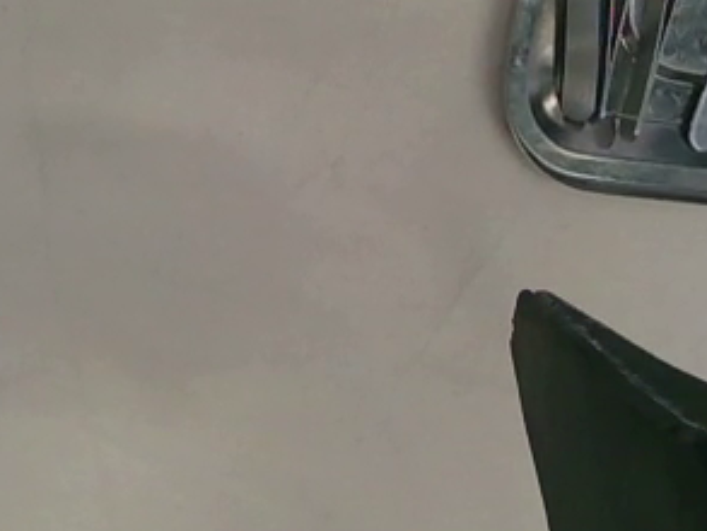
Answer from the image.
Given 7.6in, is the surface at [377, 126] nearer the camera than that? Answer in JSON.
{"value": false}

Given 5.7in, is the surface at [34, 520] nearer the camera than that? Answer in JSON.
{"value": false}

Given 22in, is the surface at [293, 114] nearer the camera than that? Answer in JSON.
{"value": true}

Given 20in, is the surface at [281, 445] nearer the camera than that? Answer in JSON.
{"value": true}

